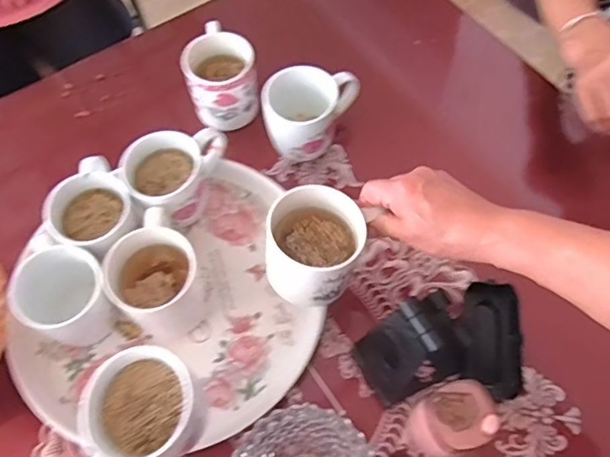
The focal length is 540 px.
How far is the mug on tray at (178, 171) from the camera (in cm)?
56.9
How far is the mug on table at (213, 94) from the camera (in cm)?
63.8
